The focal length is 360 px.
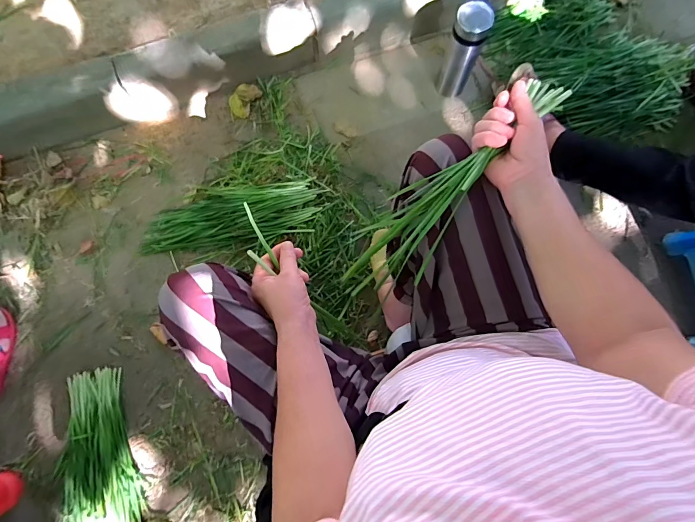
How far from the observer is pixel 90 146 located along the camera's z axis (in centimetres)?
101.5

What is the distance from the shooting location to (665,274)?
938 mm

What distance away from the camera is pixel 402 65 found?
1.078 m

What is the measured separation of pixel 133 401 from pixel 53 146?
0.722 m

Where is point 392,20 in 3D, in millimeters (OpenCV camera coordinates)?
(125, -663, 1008)

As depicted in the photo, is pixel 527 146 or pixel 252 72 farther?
pixel 252 72

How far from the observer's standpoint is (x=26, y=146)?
3.208ft

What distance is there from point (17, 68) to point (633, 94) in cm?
161.1

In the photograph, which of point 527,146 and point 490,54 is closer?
point 527,146

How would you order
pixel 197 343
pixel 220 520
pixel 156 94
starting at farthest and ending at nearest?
pixel 156 94
pixel 220 520
pixel 197 343

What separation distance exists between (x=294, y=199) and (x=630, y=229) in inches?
35.16

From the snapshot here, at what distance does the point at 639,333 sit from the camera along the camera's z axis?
0.339 metres

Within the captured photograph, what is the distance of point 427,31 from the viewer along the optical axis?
3.505 feet

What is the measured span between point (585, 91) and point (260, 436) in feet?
3.704

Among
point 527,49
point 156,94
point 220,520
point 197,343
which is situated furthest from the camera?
point 527,49

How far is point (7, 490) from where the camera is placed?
32.00 inches

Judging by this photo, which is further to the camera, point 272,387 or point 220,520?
point 220,520

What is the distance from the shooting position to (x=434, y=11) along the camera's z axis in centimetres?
102.9

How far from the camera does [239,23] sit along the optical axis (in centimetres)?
91.6

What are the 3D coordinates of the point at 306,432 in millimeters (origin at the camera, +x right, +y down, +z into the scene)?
(-41, 175, 371)

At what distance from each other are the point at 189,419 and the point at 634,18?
1.683 meters

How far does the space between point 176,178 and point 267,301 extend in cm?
69.4

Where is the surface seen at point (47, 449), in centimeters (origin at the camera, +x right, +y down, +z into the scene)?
(-70.5, 44.4, 85.7)
